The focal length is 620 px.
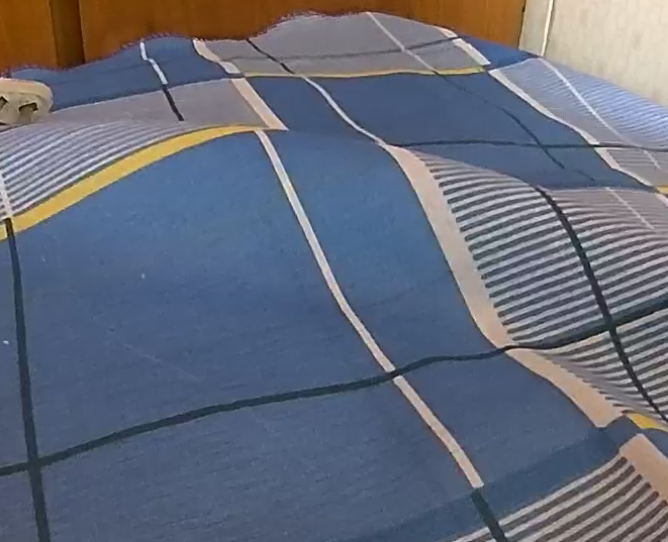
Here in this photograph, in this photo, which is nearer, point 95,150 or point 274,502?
point 274,502

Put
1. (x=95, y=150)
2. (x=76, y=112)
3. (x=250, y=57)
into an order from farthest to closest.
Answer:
(x=250, y=57), (x=76, y=112), (x=95, y=150)

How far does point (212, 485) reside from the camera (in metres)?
0.13

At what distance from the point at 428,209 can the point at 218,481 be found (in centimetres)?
10.9

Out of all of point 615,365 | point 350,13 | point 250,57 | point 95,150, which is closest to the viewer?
point 615,365

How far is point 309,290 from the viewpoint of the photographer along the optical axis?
19.2cm

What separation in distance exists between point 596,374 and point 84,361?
0.15 m

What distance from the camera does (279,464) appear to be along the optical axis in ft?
0.45

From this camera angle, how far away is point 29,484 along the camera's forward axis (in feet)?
0.41

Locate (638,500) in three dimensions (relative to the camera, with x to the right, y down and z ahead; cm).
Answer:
(7.2, 4.9, 12.5)

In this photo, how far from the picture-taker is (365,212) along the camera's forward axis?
19.9cm

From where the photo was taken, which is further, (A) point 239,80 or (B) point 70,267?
(A) point 239,80

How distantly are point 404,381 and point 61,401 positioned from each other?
0.09 m

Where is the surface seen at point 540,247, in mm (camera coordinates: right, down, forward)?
(65, -10, 190)

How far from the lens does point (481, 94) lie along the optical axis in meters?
0.37

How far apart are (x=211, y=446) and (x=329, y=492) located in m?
0.03

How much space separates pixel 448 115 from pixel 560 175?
7.2cm

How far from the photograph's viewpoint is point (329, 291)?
193 millimetres

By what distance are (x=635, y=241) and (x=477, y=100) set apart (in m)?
0.19

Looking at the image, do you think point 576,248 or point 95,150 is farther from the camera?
point 95,150

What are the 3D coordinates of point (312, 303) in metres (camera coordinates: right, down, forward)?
(-0.006, 0.010, 0.188)

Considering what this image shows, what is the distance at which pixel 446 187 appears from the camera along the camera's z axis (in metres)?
0.20

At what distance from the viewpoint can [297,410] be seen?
15.2 centimetres
